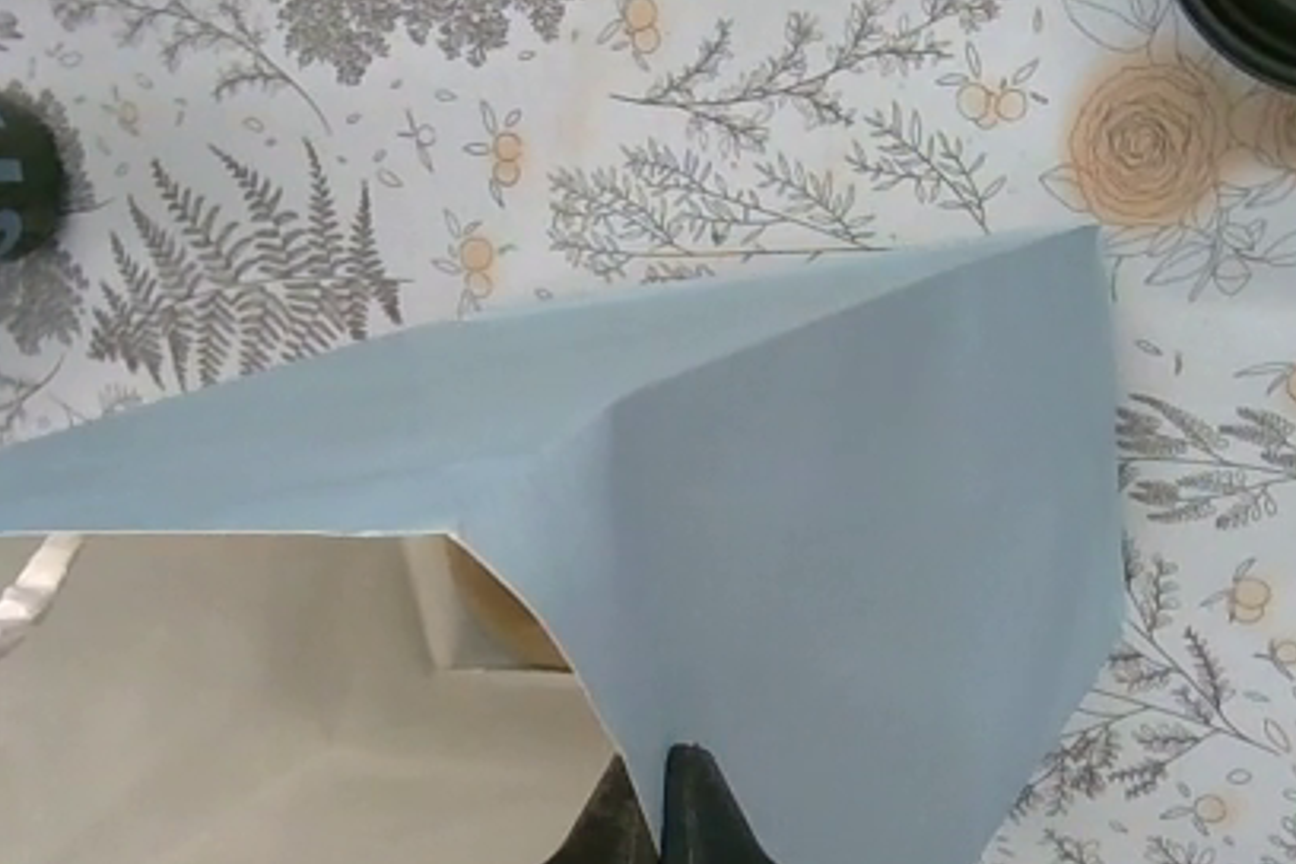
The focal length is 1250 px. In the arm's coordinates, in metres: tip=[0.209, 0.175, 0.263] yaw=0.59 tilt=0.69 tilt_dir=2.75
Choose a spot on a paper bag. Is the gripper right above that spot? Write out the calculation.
Paper bag: pixel (798, 509)
Going straight down, the gripper lands at: (754, 700)
Error right in the image ≈ -0.002 m
Error up in the image ≈ 0.022 m
Image right, in the arm's axes = (cos(yaw), sin(yaw)) = (cos(0.59), sin(0.59)) = (0.831, 0.556)
Image up, in the arm's axes = (-sin(yaw), cos(yaw)) = (-0.556, 0.831)
Move = error right × image right + error up × image up = -0.002 × (0.831, 0.556) + 0.022 × (-0.556, 0.831) = (-0.014, 0.017) m
New position = tip + move = (0.209, 0.175) + (-0.014, 0.017) = (0.195, 0.192) m
Distance to move = √((-0.014)² + 0.017²) = 0.022 m
Lined up (within 0.02 m)? 0.022 ≥ 0.02, so no
